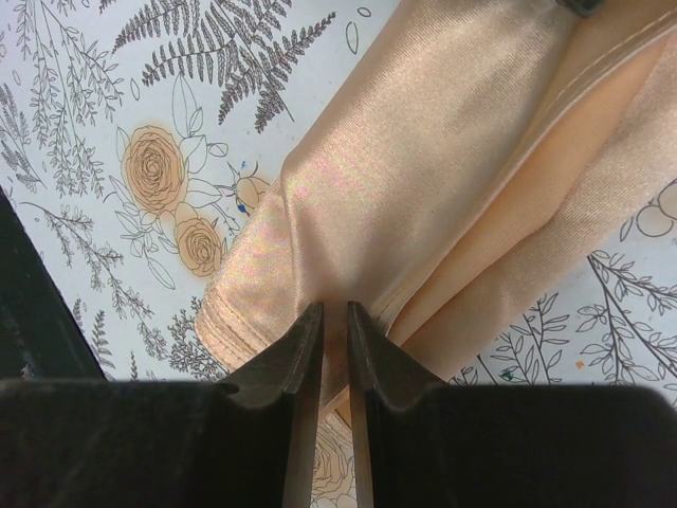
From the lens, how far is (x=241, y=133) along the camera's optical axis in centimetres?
16.3

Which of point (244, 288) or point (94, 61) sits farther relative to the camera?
point (94, 61)

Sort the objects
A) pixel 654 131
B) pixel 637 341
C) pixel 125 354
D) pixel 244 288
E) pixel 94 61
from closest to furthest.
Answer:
pixel 654 131
pixel 637 341
pixel 244 288
pixel 94 61
pixel 125 354

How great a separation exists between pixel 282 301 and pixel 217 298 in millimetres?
30

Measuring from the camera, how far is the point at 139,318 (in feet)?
0.706

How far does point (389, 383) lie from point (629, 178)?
0.080 meters

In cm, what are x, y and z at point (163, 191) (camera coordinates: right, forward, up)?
(-8.0, 18.8, 3.1)

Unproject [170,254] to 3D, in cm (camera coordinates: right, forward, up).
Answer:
(-7.9, 19.4, 0.2)

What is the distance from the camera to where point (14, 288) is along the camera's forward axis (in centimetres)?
26.5

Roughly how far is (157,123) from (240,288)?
0.283ft

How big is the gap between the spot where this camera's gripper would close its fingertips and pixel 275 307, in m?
0.022

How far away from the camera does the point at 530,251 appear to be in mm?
114

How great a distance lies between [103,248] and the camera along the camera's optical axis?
216 millimetres

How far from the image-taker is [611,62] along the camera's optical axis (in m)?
0.096

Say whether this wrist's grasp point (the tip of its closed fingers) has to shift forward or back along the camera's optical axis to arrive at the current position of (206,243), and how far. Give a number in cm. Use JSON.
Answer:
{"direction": "forward", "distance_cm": 3.4}

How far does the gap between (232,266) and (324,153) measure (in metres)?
0.057

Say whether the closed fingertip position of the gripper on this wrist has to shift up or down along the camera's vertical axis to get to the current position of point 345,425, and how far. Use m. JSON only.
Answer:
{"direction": "down", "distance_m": 0.049}

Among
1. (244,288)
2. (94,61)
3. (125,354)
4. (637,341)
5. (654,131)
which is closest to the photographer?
(654,131)

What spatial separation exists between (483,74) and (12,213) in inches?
10.77

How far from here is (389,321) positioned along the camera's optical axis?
0.132 meters

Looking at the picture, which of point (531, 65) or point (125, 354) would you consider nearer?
point (531, 65)

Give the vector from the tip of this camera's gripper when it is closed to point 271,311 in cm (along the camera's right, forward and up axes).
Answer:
(-2.3, 0.4, 0.0)

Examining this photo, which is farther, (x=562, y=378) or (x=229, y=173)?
(x=229, y=173)

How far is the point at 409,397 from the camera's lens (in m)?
0.068

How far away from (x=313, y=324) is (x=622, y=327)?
0.090 metres

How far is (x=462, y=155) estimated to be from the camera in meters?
0.118

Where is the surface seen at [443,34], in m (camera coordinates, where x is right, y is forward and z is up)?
(0.029, 0.113, 0.061)
